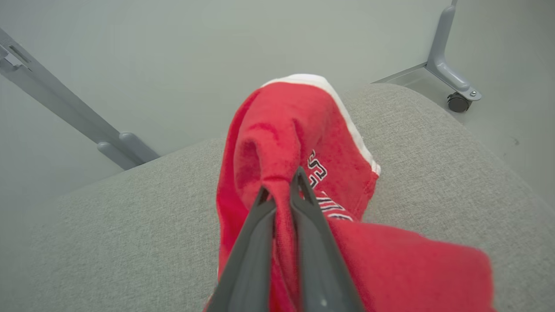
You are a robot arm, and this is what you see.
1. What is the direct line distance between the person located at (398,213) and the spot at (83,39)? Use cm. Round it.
I don't see any person in this image.
